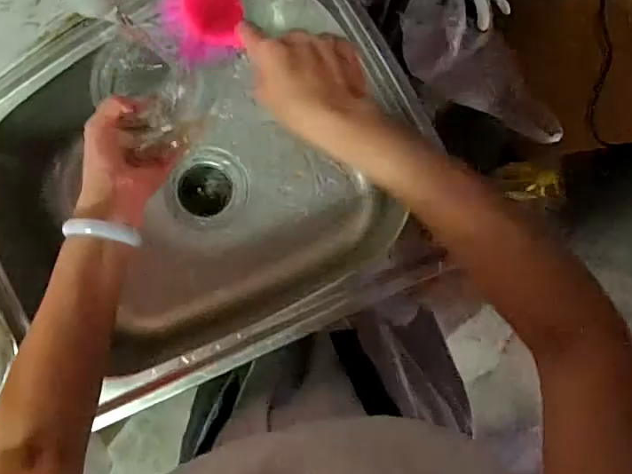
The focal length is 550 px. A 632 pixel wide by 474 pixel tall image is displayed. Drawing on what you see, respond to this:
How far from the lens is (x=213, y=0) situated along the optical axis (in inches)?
15.71

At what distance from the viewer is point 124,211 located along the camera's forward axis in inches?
15.89

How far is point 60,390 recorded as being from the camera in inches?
13.15

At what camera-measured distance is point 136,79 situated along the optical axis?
1.565 feet

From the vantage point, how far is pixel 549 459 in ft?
0.82

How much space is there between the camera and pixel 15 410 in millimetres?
318

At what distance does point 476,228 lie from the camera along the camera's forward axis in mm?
325

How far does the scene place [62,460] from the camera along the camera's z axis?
0.32m

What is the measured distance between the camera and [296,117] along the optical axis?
360 millimetres
